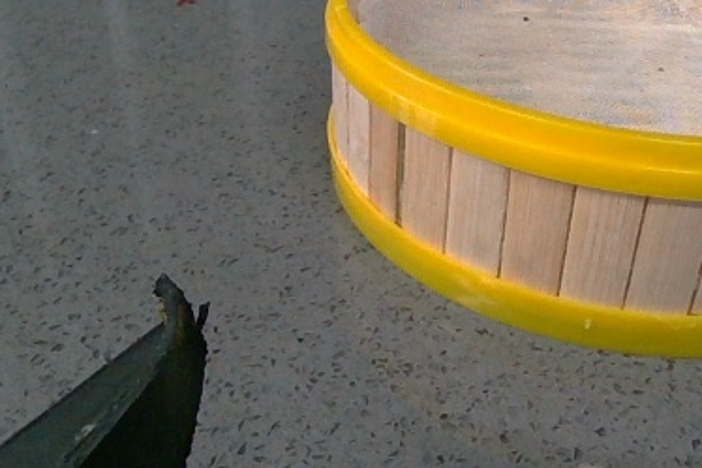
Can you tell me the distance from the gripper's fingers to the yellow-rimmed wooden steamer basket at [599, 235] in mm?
97 millimetres
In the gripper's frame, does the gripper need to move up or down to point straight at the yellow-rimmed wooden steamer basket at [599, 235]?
down
